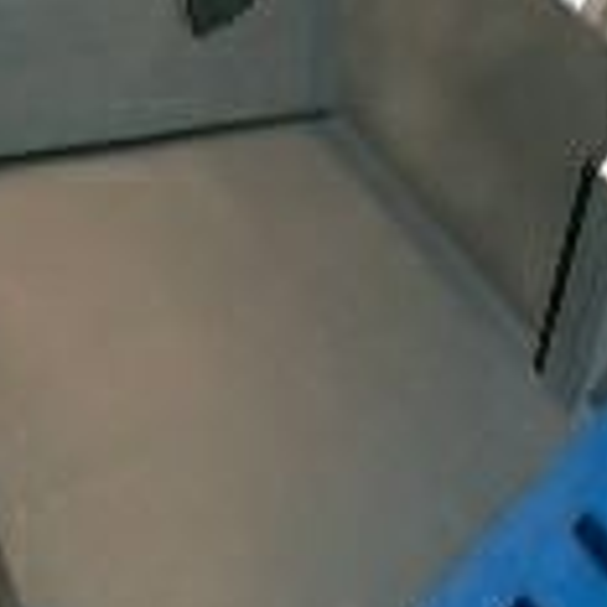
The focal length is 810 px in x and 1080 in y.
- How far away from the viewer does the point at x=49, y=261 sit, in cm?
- I'd estimate 39.8 cm.
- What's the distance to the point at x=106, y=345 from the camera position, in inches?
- 15.0 in, roughly.
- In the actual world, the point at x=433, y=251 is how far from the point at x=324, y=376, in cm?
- Around 16.8 cm, point to point.
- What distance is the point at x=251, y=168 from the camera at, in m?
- I'd say 0.533 m.
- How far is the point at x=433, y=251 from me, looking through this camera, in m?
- 0.574 m.
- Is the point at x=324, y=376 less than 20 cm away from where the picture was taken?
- no
